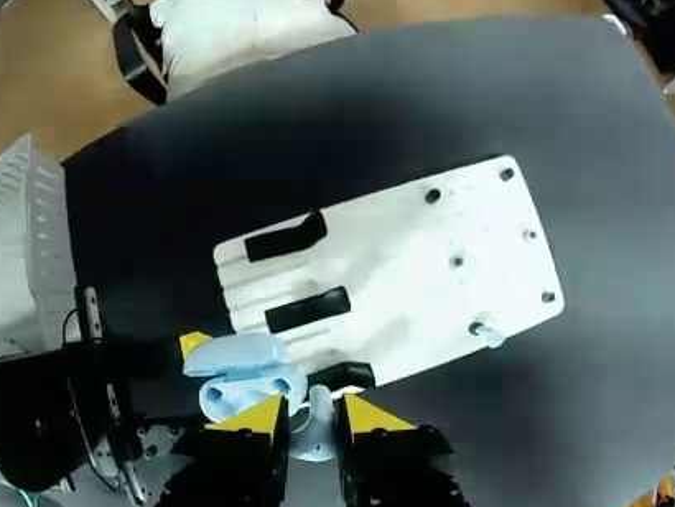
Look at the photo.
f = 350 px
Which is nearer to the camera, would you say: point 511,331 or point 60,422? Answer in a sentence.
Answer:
It looks like point 60,422 is nearer.
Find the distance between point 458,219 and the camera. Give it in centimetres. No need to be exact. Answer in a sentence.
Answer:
It's roughly 29 centimeters from the lens.
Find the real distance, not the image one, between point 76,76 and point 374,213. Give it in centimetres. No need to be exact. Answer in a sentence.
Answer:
I get 182 centimeters.
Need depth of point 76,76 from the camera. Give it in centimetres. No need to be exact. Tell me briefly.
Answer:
Maybe 121 centimeters.
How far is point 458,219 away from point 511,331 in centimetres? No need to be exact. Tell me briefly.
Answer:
Just about 11 centimeters.
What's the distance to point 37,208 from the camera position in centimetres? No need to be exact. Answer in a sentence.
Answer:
It's roughly 26 centimeters from the lens.
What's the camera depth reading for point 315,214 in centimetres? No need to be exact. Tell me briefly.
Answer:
Approximately 27 centimeters.
